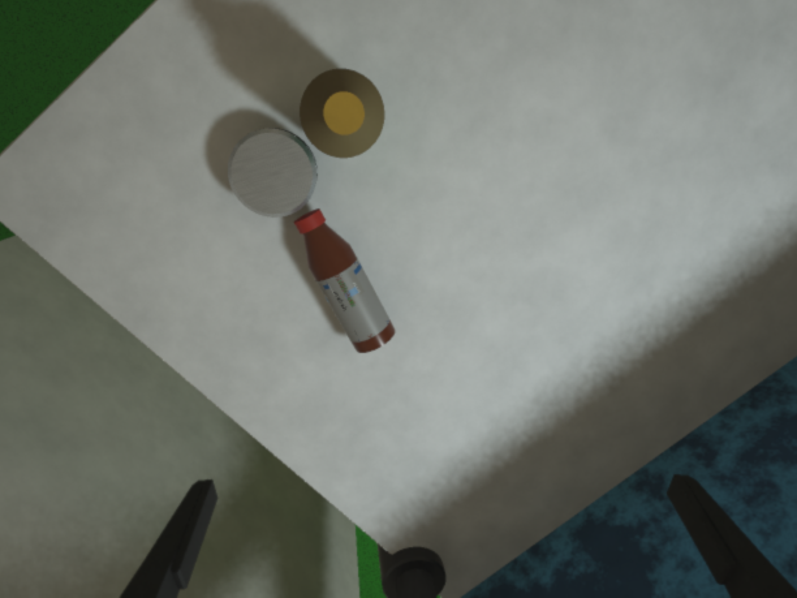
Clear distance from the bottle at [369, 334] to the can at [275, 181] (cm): 0.9cm
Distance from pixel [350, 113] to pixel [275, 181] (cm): 14.5cm
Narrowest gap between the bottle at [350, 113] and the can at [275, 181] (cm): 0.9cm
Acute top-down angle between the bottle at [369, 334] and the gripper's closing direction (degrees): 65°
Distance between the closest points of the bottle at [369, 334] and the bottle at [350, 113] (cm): 5.8cm
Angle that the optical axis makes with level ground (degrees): 69°
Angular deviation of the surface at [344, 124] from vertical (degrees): 90°
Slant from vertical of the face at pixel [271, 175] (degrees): 90°
